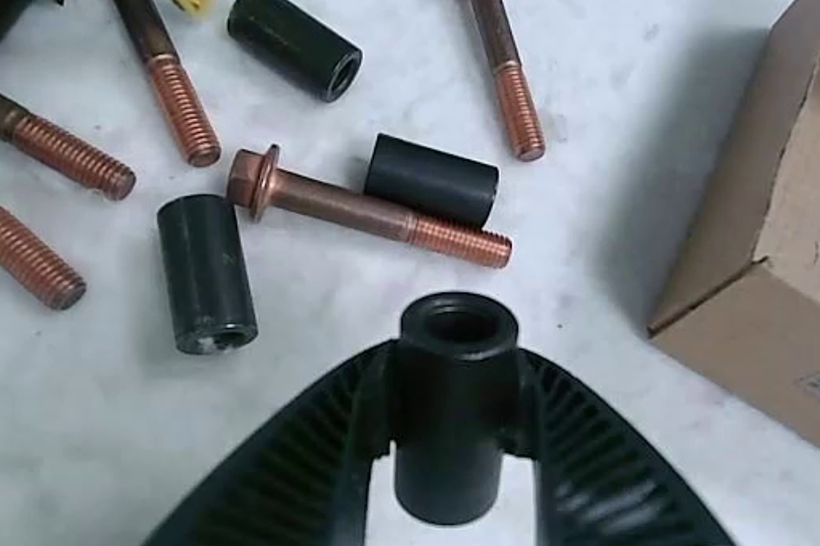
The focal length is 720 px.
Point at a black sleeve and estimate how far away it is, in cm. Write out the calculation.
Position in the image: (450, 435)
Edge pixels: (456, 293), (456, 525)
Span in pixels = 525 - 293 = 232 px
Physical span ≈ 4.2 cm
Distance from the camera = focal length · physical span / span in pixels = 720 · 4.2 / 232 = 13.0 cm
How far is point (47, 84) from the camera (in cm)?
18.5
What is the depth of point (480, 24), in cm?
22.2
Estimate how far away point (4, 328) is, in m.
0.157
